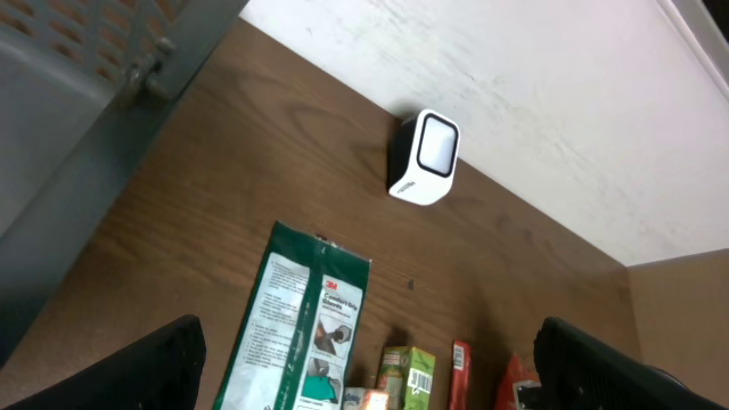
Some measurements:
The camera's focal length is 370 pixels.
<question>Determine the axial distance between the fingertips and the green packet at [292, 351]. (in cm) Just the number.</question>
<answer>21.1</answer>
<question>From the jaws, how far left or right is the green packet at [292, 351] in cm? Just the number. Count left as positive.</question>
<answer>7.9</answer>
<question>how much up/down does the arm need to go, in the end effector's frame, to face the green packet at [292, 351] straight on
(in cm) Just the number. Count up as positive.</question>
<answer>-23.7</answer>
